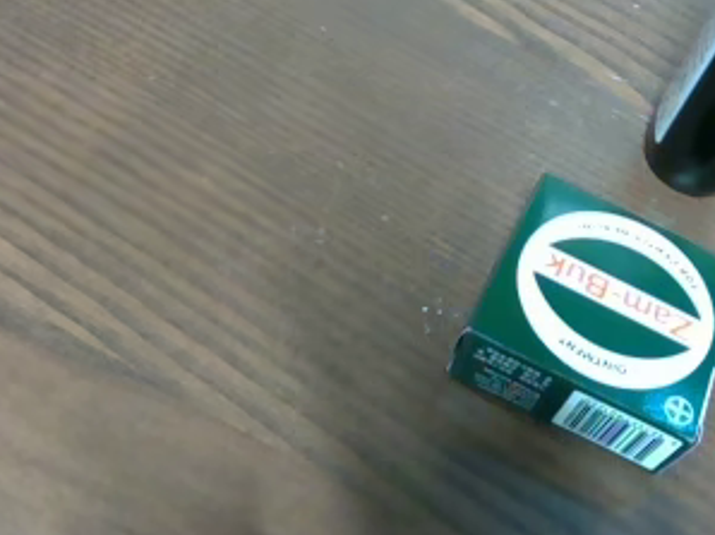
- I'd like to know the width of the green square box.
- 6.3 centimeters.
